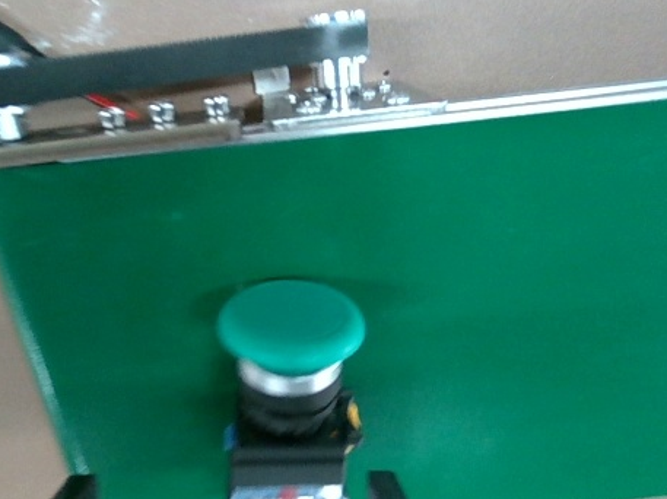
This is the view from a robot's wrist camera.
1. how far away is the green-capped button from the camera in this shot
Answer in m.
0.159 m
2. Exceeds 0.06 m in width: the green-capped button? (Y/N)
N
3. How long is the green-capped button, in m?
0.042 m
